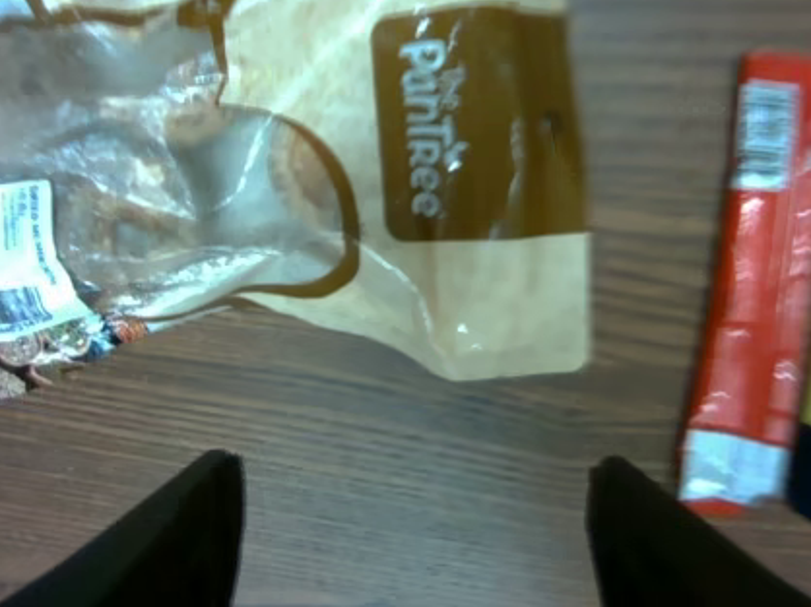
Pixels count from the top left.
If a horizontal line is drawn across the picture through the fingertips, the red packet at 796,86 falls above it.
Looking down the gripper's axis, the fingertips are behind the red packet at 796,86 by 12.7 cm.
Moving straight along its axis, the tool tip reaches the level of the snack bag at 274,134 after 12.1 cm.
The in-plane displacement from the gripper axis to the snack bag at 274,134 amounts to 4.6 cm to the left and 2.4 cm up.
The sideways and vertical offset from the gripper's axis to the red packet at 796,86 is 11.5 cm to the right and 3.9 cm up.
